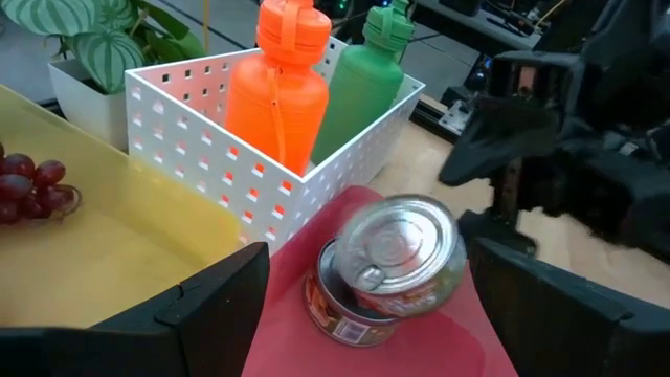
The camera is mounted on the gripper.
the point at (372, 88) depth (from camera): 13in.
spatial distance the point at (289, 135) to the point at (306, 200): 2in.
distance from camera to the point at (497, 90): 9in.
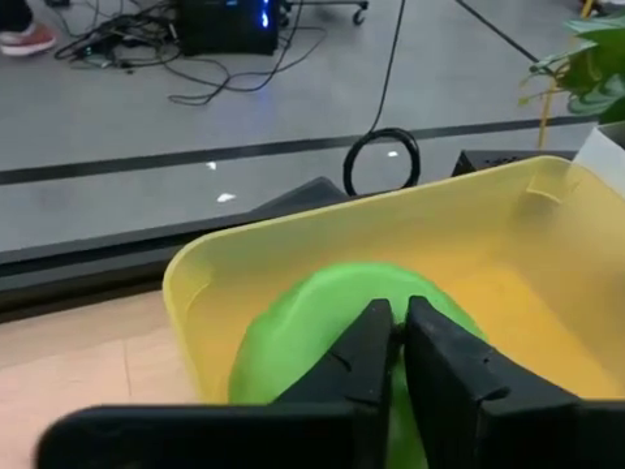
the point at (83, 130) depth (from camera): 64in.
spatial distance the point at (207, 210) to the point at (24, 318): 51in.
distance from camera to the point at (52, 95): 69in.
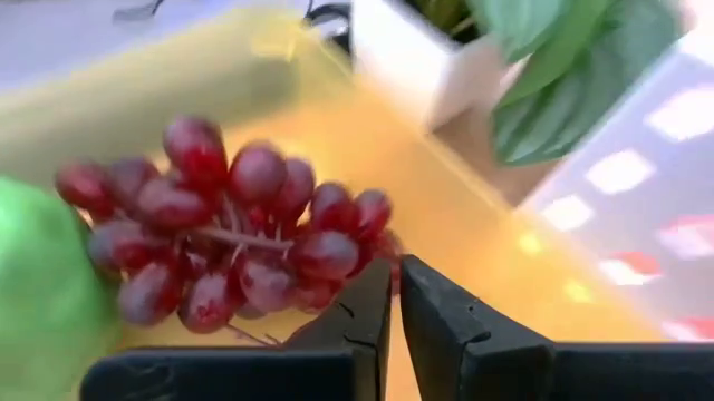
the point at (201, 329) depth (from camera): 4in.
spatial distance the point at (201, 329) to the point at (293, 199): 2in.
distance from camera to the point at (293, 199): 5in.
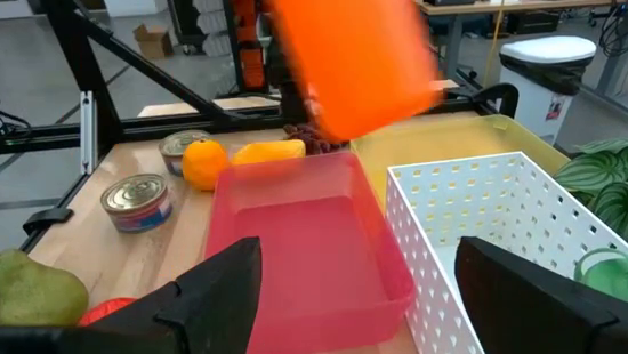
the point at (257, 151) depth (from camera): 23in.
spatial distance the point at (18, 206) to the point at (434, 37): 121in.
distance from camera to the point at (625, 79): 108in.
